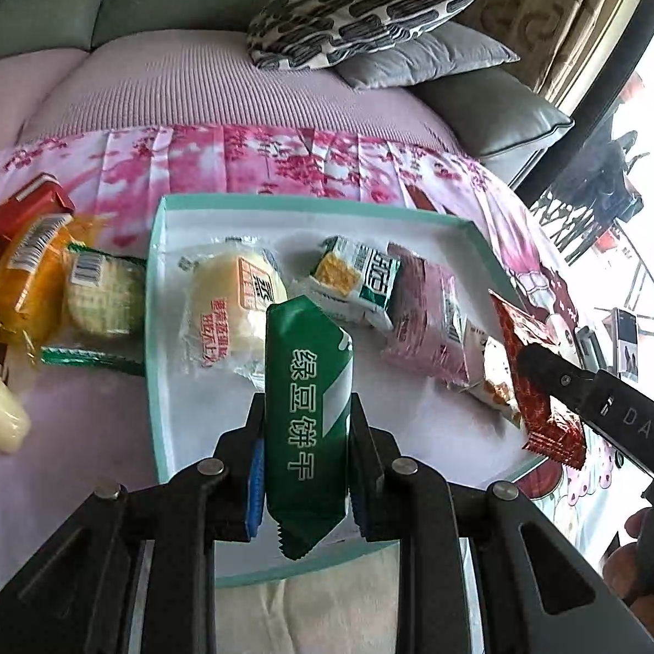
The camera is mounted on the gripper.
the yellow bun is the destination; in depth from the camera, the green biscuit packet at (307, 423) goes farther
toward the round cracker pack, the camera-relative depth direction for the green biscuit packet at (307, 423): farther
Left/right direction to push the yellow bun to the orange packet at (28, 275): left.
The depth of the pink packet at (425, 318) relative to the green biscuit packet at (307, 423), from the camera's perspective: farther.
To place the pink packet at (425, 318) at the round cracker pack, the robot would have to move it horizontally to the left in the image.
